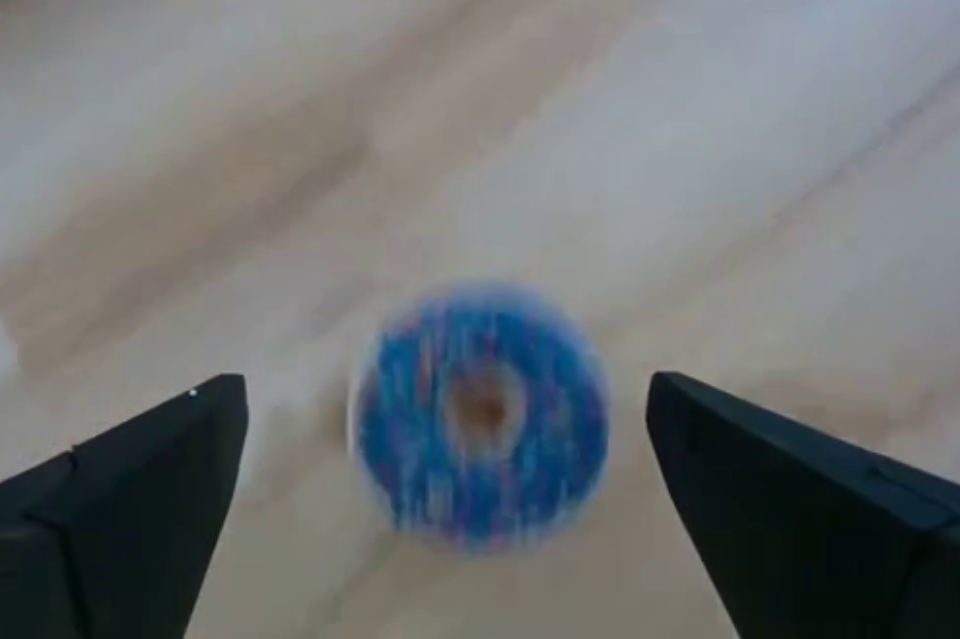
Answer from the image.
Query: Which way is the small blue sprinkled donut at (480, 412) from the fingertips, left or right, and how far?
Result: Right by 3 mm.
